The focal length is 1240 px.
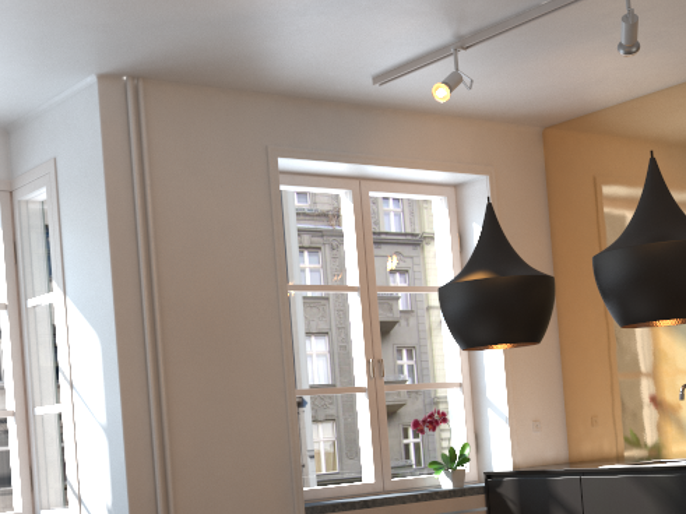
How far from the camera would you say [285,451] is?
5773 millimetres

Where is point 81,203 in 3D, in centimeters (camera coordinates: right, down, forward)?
(-118, -24, 557)

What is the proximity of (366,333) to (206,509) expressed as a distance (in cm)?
149

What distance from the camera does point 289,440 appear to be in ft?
19.0

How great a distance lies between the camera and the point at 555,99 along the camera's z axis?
6653 mm

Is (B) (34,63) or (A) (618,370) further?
(A) (618,370)

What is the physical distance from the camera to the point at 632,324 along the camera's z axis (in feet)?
13.3

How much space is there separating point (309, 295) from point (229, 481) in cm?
5529

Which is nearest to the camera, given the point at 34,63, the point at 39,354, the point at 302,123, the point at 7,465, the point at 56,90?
the point at 34,63

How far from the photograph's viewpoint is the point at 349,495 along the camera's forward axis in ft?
20.6

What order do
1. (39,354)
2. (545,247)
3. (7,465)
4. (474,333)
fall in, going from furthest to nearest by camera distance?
(7,465)
(39,354)
(545,247)
(474,333)

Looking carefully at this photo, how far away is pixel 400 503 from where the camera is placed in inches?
242

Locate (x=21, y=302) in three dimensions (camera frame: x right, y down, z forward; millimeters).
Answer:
(-1589, 220, 6037)

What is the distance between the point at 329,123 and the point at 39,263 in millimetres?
26075

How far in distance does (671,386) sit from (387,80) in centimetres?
219

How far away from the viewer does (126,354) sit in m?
5.32

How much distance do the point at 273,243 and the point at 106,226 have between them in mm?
887

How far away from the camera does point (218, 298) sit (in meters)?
5.68

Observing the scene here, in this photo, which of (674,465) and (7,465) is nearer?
(674,465)

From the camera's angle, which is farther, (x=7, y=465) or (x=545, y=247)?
(x=7, y=465)

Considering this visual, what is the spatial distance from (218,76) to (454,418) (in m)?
24.7

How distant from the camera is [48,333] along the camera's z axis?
1212 inches

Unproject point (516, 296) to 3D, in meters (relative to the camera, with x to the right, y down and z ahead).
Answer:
(0.59, 0.14, 4.28)
